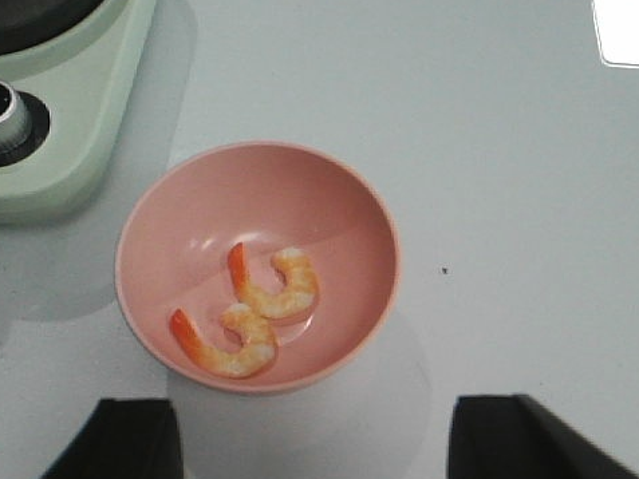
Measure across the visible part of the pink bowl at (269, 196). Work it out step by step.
Physical size ≈ 13.1 cm
Opposite edges: (115, 267), (398, 267)
Size in pixels = 398 - 115 = 283 px
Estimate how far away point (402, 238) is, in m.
0.380
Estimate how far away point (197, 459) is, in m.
0.322
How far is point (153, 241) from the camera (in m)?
0.329
